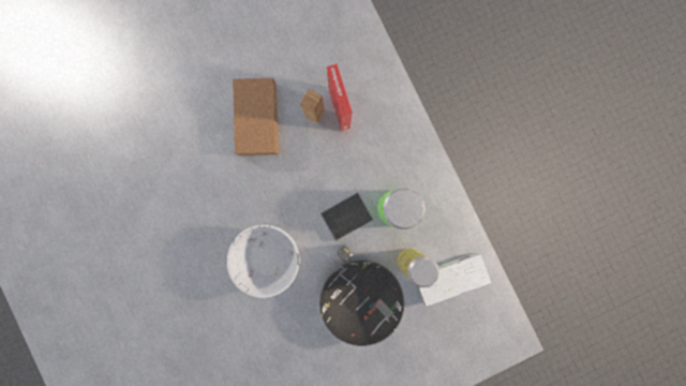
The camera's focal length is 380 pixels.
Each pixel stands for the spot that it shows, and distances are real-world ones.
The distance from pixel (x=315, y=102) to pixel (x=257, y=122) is 13.9 cm.
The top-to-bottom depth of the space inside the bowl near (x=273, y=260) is 6.4 cm.
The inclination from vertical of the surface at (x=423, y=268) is 90 degrees.
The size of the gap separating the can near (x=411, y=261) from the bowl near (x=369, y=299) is 1.6 cm.
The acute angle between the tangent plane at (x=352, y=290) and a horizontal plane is 1 degree.
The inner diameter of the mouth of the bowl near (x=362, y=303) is 15.7 cm.
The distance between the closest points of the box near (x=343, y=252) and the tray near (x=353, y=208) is 1.5 cm.
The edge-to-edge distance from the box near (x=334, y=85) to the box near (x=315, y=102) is 2.0 cm.
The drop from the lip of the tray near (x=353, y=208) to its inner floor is 1.3 cm.
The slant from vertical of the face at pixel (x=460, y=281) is 90 degrees.
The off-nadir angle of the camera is 2 degrees.
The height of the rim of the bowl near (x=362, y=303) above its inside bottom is 4.9 cm.
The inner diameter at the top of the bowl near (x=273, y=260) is 12.7 cm.
